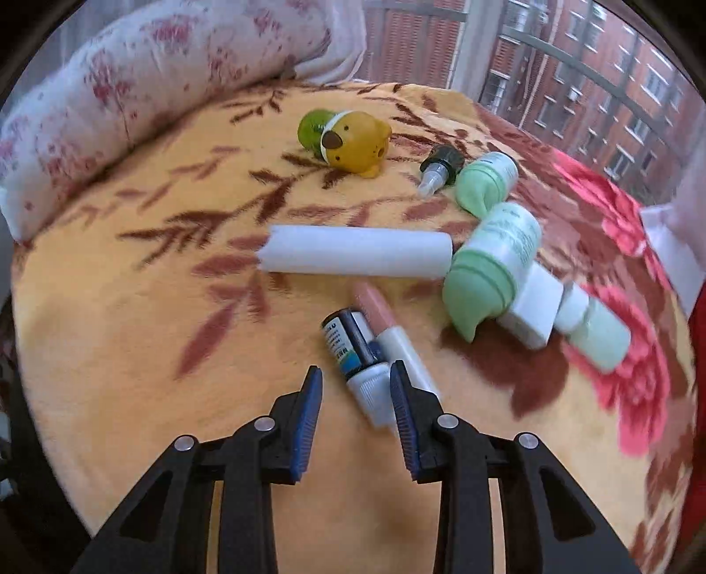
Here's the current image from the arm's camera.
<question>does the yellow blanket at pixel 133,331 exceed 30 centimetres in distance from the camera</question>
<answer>no</answer>
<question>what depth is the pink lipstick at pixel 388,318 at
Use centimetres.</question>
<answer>Roughly 14.8 centimetres.</answer>
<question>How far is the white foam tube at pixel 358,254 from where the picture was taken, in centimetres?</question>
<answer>It's roughly 15.3 centimetres from the lens.</answer>
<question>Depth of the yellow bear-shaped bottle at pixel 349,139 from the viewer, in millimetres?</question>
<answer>Somewhere near 192 millimetres.</answer>
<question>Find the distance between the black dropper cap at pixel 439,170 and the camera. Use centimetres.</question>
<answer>I'd estimate 21.8 centimetres.</answer>
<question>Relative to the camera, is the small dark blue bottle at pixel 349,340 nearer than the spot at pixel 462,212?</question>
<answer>yes</answer>
